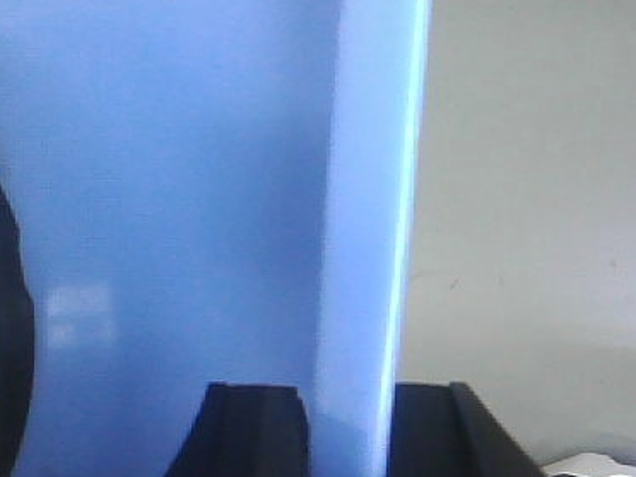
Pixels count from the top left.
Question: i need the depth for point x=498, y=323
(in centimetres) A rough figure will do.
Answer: Depth: 113 centimetres.

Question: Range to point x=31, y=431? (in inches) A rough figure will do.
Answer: It's about 8 inches away.

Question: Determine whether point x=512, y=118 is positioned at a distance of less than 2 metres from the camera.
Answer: yep

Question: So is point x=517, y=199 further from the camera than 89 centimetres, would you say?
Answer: yep

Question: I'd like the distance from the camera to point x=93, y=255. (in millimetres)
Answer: It's 208 millimetres away.

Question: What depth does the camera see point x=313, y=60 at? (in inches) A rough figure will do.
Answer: Depth: 7 inches.

